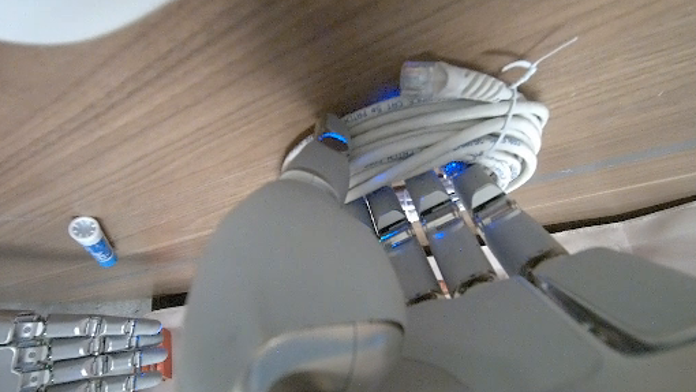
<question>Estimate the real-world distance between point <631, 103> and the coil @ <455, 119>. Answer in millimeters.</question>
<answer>121 mm.</answer>
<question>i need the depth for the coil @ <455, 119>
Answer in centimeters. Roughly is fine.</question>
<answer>13 cm.</answer>
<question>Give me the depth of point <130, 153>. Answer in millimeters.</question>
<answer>166 mm.</answer>
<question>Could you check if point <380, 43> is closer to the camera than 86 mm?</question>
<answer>No.</answer>
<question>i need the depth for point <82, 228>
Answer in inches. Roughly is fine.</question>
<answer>9 in.</answer>
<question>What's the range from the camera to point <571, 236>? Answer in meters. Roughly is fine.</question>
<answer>0.43 m.</answer>
